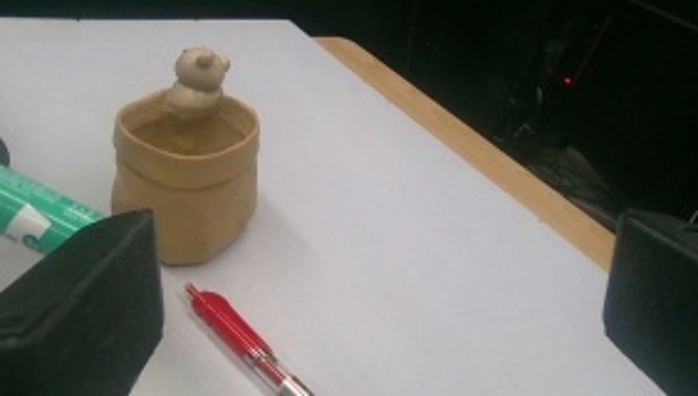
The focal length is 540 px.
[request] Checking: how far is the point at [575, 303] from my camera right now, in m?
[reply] 0.380
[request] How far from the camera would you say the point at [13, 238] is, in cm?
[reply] 20.7
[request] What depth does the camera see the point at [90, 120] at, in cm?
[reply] 38.5
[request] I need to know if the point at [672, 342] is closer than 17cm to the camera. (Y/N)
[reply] Y
